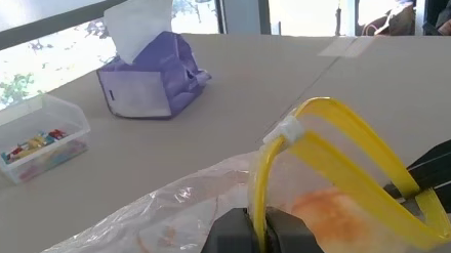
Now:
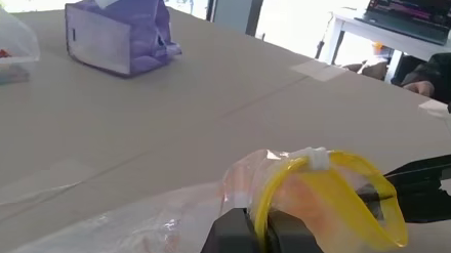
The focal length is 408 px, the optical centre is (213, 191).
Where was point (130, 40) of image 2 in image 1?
[164, 84]
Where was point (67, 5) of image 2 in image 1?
[98, 71]
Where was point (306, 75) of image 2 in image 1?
[337, 56]
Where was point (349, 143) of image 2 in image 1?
[402, 116]
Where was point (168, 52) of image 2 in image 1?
[199, 81]
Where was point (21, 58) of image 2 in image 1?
[75, 134]
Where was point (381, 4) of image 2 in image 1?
out of view
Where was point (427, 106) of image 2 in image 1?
out of view
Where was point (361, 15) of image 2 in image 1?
out of view
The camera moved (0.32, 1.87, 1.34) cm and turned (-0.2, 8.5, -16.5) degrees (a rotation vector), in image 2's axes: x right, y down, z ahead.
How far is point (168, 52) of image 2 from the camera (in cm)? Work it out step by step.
In image 1: (199, 81)
Lens distortion: small
With the camera's turn undone = (199, 81) rotated by (0.2, -8.5, 16.5) degrees = (171, 70)
Shift in y = 70 - 52 = 18 px
Pixels from centre = 70 - 191 = -121 px
Depth = (focal length · move down - pixels from centre · move ahead) / shift = (408 · 1.87 - (-121) · 1.34) / 18 = (762.96 - (-162.14)) / 18 = 925.1 / 18 = 51.4 cm
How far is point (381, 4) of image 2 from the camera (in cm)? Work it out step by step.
In image 1: out of view, so can't triangulate
Depth ≈ 145.9 cm
